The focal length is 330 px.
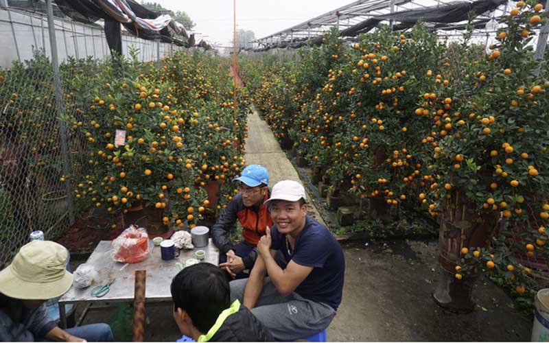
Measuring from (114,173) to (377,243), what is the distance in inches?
130

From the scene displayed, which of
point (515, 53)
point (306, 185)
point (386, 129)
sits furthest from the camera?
point (306, 185)

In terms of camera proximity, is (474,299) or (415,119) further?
(415,119)

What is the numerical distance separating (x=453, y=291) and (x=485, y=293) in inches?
22.5

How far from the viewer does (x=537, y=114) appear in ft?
7.97

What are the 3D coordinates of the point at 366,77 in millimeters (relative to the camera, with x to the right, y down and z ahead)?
(1142, -1168, 4121)

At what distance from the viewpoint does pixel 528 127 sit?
94.5 inches

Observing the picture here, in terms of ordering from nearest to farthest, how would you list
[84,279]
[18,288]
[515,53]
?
1. [18,288]
2. [84,279]
3. [515,53]

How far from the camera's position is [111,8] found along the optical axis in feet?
13.4

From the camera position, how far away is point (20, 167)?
3871 millimetres

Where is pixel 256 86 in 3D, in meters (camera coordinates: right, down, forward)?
(-0.75, -3.51, 13.80)

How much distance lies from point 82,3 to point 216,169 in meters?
2.59

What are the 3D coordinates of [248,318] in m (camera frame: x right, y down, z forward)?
(-0.11, 0.64, 1.44)

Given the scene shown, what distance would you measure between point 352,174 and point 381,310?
1.86 metres

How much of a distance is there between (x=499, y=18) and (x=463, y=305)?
277 cm

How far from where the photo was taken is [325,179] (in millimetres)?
5949

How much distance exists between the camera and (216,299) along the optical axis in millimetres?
1394

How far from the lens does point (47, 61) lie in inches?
221

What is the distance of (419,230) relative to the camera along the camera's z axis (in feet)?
15.1

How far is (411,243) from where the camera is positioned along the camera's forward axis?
14.5 ft

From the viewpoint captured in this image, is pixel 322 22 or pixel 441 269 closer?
pixel 441 269

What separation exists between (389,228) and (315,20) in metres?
11.0

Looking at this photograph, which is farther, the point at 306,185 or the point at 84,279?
the point at 306,185
